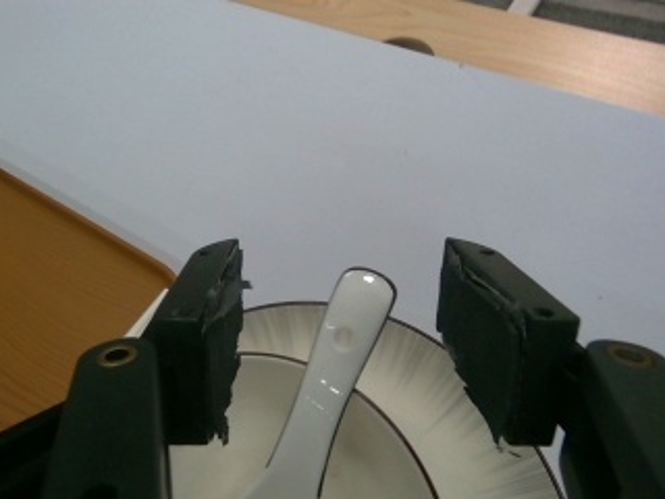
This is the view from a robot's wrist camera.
Question: The point at (647, 152) and the point at (391, 348): distance, in inches? Return JSON.
Answer: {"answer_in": 7.6}

Question: How far is the point at (487, 200) from me, looking through this camera, in inches? Return JSON.
Answer: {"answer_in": 10.0}

Question: The point at (487, 200) to the point at (643, 165), how far, in inches? Return JSON.
Answer: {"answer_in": 3.5}

Question: depth of the point at (643, 165)
[inches] Return JSON.
Answer: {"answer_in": 10.2}

Question: Do you think the point at (495, 477) or the point at (647, 152) is closer to the camera? Return JSON.
Answer: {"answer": "point at (495, 477)"}

Question: Is the point at (391, 348) located more distant from the camera compared to the point at (510, 339)? Return JSON.
Answer: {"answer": true}

